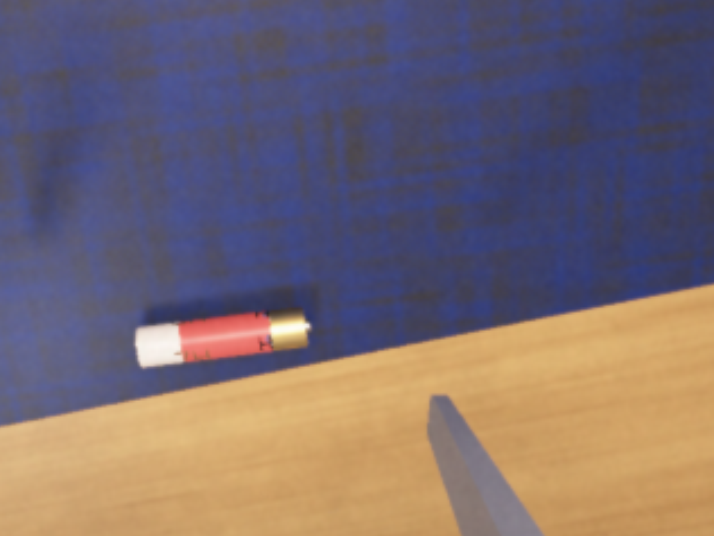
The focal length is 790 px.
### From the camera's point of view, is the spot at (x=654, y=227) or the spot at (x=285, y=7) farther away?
the spot at (x=654, y=227)

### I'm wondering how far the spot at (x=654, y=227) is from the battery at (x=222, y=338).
approx. 11.3 centimeters

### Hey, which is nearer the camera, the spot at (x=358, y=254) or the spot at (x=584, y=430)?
the spot at (x=358, y=254)

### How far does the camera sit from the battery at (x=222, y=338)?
approx. 20.0 centimeters

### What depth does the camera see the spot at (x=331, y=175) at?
approx. 19.6 centimeters

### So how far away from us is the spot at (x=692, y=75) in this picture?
approx. 20.1 centimeters

